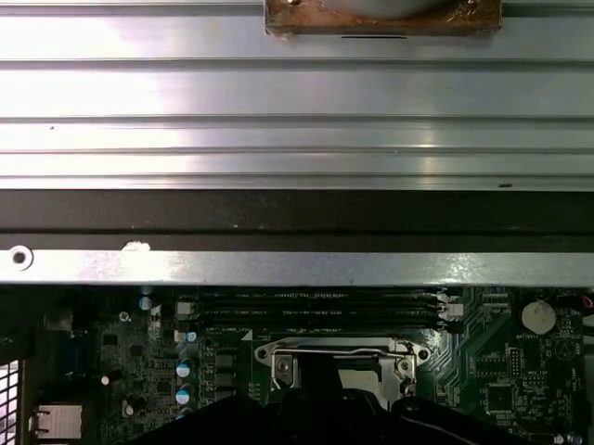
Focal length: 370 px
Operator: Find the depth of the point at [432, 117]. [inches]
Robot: It's 9.8 inches away.
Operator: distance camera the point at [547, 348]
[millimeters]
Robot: Close to 215 millimeters.
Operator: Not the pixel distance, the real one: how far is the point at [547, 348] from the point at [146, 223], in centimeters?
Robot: Roughly 24.1 centimeters.
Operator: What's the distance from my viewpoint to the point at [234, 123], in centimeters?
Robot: It's roughly 24.9 centimeters from the lens.
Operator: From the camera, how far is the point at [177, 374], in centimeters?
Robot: I'd say 20.9 centimeters.
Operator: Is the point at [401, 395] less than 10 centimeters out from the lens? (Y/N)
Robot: N
